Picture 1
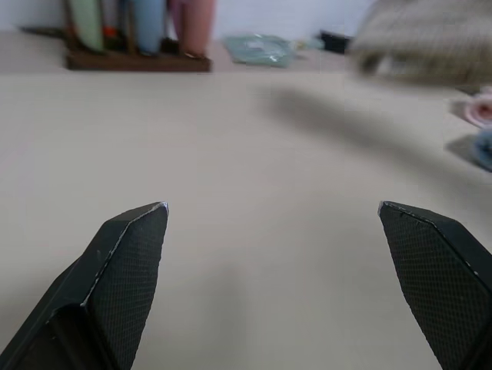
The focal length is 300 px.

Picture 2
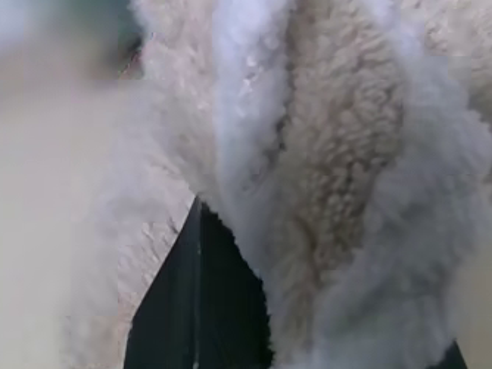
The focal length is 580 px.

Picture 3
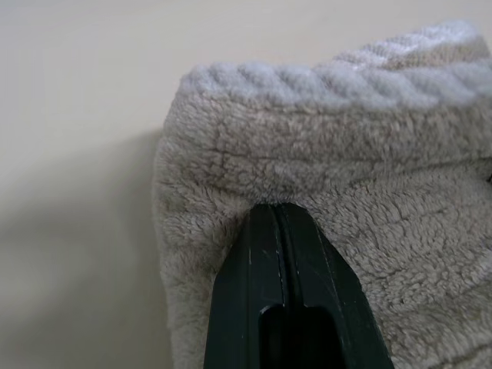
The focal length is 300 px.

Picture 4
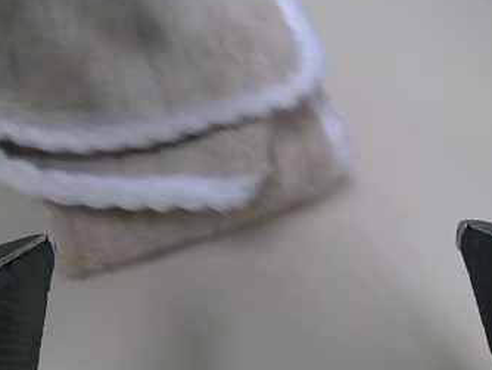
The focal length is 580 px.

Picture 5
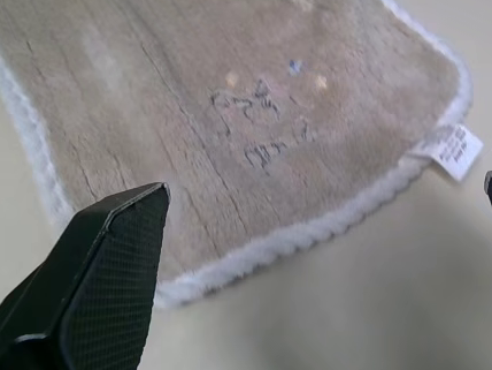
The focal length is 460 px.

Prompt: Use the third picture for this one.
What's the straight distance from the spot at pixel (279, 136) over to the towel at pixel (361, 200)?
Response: about 3.1 centimeters

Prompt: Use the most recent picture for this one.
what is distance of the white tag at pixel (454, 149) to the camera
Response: about 18.3 centimeters

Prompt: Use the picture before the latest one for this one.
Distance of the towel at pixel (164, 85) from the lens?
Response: about 19.6 centimeters

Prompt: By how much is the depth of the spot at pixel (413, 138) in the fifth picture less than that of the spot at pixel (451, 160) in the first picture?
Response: 19.1 centimeters

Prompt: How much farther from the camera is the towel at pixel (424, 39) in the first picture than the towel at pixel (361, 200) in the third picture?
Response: 18.1 centimeters

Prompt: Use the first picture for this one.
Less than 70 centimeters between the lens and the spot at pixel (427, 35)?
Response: yes

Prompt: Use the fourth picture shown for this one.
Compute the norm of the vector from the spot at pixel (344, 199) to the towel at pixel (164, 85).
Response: about 7.6 centimeters

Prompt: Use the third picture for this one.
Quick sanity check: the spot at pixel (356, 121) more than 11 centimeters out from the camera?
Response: no

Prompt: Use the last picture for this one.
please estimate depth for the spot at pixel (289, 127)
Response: about 18.7 centimeters

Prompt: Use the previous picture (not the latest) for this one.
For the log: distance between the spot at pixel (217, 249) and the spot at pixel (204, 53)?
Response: about 6.9 centimeters

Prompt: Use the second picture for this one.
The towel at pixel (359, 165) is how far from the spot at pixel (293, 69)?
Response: about 1.2 centimeters

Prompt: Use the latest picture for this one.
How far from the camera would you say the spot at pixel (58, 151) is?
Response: about 17.5 centimeters

